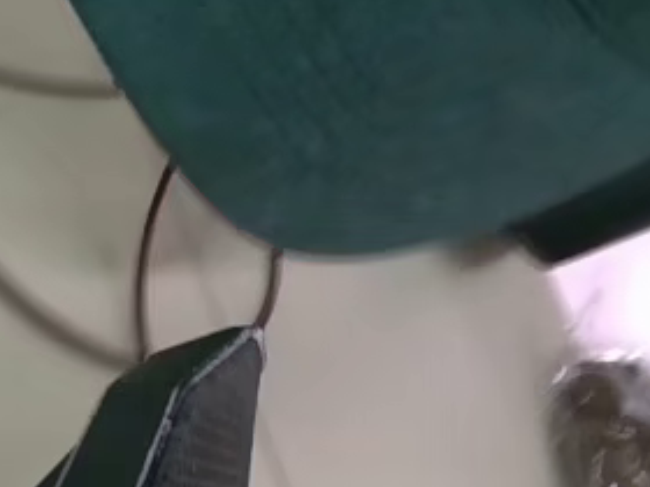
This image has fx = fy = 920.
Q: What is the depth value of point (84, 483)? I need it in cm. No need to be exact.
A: 7 centimetres
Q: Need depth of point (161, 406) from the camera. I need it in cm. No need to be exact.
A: 8 centimetres
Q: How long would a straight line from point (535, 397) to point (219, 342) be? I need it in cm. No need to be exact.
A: 50 centimetres
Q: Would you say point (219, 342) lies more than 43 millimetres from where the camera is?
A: yes
